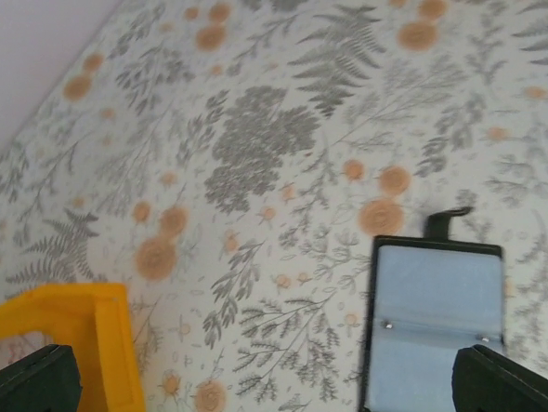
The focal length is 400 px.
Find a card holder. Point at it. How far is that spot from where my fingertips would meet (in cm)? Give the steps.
Where the fingertips would meet: at (266, 367), depth ≈ 9.5 cm
Card holder: at (436, 281), depth ≈ 33.4 cm
Forward = object depth − fingertip depth = 33.4 − 9.5 = 23.9 cm
Right of the fingertips ≈ 14.6 cm
Down from the fingertips ≈ 1.5 cm
Total distance = √(forward² + right² + down²) = √(23.9² + 14.6² + 1.5²) = 28.0 cm
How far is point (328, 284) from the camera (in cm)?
35.7
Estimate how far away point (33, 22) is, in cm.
46.3
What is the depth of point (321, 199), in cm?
38.6
